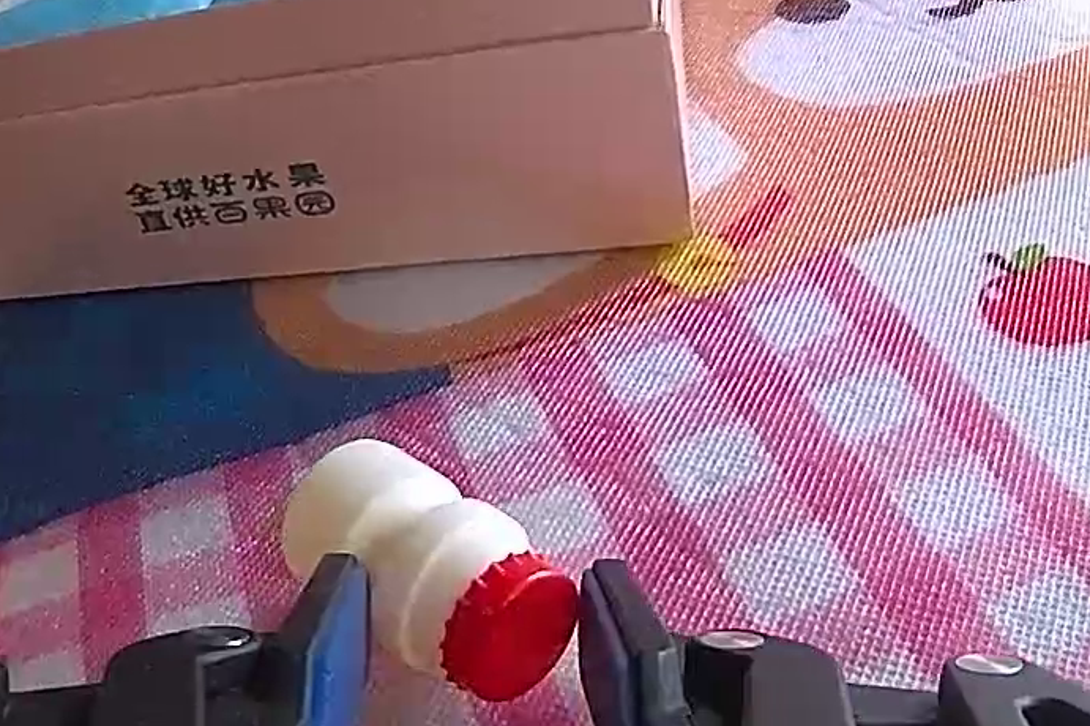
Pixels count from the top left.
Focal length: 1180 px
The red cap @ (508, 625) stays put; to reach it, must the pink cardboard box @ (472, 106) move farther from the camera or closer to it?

Closer

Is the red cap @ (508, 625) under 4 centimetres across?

Yes

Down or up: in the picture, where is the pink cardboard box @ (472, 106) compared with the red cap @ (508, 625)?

Up

